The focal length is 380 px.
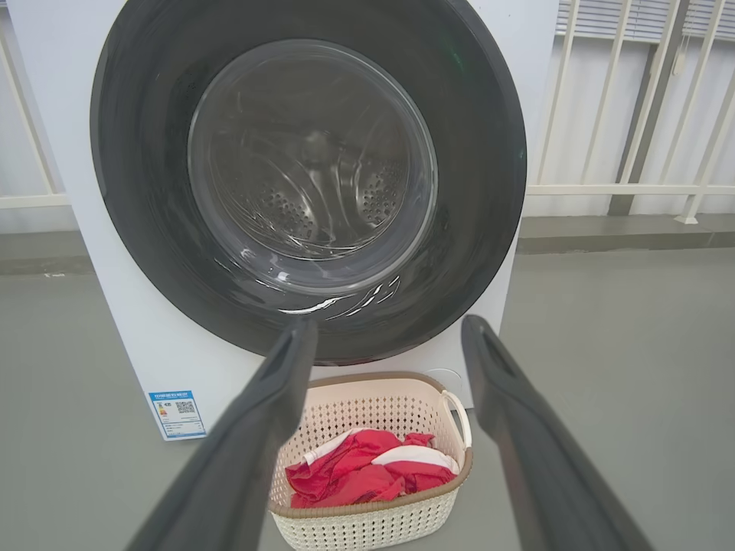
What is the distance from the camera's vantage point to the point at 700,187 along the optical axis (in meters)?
1.392

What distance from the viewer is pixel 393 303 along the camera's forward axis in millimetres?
504

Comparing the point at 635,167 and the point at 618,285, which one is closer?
the point at 618,285

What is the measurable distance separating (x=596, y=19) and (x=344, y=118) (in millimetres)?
1242

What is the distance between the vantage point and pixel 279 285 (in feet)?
1.703

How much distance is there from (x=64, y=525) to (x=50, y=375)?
15.34 inches

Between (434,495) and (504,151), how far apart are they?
38.9 cm

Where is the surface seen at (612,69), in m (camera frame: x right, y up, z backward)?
(0.841, 0.709, -1.203)

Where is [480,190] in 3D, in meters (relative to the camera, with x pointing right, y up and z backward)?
(0.136, 0.101, -0.439)

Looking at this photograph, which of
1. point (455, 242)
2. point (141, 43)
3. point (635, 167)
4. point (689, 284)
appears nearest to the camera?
point (141, 43)

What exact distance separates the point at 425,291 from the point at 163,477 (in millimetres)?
487

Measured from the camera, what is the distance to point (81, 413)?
702 mm

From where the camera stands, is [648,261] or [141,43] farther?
[648,261]

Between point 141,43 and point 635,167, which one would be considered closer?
point 141,43

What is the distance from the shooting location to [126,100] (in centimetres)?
37.1

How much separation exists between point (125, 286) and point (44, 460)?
1.230 feet

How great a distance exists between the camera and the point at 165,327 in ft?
1.739

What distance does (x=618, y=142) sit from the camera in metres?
1.404

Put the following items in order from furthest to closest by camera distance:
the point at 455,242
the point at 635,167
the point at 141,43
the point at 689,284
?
the point at 635,167, the point at 689,284, the point at 455,242, the point at 141,43

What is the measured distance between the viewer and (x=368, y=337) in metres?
0.516

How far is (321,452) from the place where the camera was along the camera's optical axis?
51.6cm

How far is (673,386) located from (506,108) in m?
0.711

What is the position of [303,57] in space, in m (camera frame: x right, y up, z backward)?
(-0.066, 0.228, -0.388)
